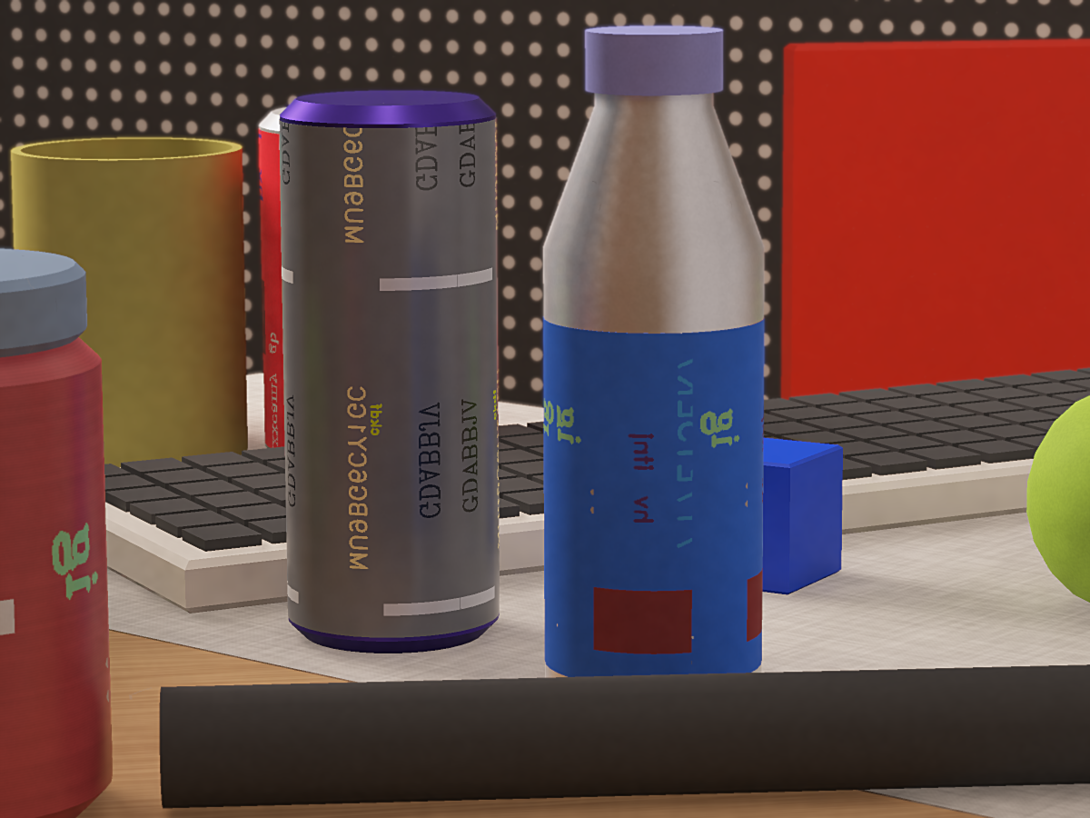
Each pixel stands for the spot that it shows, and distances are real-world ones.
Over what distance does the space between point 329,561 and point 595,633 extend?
0.354 feet

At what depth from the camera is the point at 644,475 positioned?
0.731 m

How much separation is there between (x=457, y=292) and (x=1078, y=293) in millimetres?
2306

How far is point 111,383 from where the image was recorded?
105.6 cm

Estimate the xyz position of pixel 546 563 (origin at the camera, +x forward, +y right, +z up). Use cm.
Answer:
(75.5, 0.0, -3.4)

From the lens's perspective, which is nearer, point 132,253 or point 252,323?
point 132,253

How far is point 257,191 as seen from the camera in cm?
490.3

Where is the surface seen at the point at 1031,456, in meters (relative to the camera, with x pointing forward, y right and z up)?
(1.001, 0.143, -0.014)

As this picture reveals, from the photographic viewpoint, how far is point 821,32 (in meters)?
4.496

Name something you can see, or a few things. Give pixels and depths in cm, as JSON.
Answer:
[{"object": "mug", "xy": [150, 281], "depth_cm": 105.2}]

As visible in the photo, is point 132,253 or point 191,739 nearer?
point 191,739

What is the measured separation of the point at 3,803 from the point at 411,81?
4131 mm

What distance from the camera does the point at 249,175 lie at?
16.092ft

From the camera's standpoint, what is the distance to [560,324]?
2.417 ft

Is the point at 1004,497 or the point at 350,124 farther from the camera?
the point at 1004,497

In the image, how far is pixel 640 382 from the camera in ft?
2.387

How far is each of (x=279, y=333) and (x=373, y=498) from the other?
0.246 m

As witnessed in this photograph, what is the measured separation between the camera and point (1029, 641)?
841 millimetres
